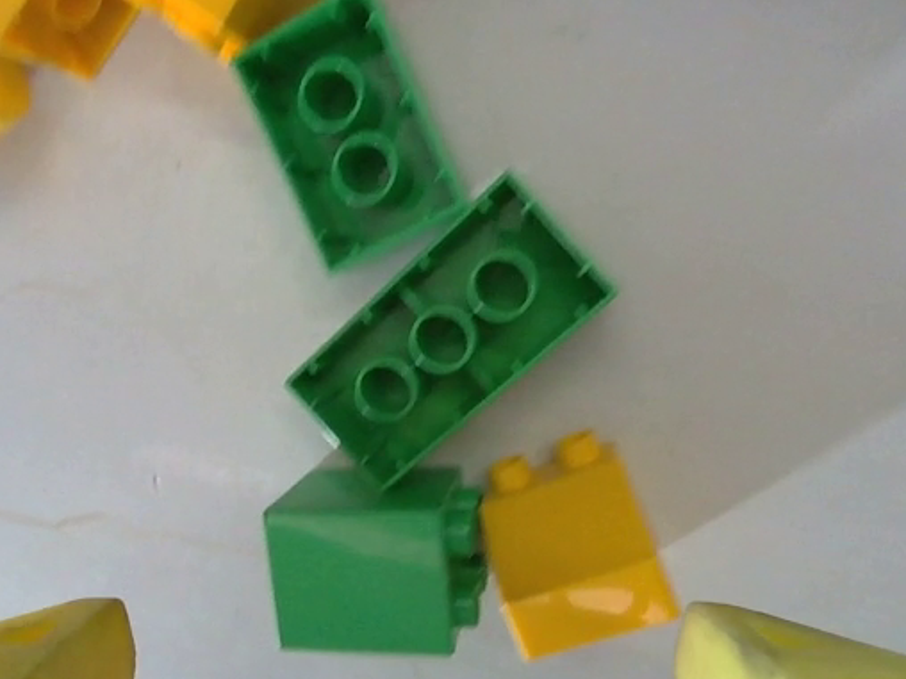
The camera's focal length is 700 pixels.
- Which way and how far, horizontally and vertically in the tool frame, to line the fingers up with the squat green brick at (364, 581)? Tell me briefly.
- You'd move 0.8 centimeters left and 2.7 centimeters down.
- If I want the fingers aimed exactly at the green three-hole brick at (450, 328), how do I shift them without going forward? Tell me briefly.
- Shift 0.9 centimeters right and 1.8 centimeters up.
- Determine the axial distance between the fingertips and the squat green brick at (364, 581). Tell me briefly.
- The squat green brick at (364, 581): 4.0 centimeters.
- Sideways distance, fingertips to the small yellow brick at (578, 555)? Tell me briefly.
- That's 3.4 centimeters right.
